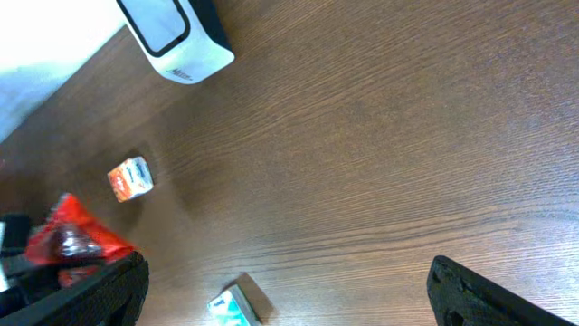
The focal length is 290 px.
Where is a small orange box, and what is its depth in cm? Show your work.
Position in the image: (128, 177)
Endpoints: (124, 161), (138, 197)
Span in pixels = sqrt((138 - 124)^2 + (197 - 161)^2) = 39 px
Actual span: about 6.0 cm
Distance from the camera = focal length * actual span / span in pixels = 290 * 6.0 / 39 = 44.6 cm
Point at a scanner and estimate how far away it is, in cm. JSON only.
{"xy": [176, 36], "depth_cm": 32.5}
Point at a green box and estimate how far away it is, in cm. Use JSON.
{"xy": [233, 307], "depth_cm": 40.5}
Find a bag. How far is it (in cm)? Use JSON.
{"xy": [71, 237], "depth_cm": 35.5}
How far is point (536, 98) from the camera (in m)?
0.245
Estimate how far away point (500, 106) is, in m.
0.257
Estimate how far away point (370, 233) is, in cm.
32.8
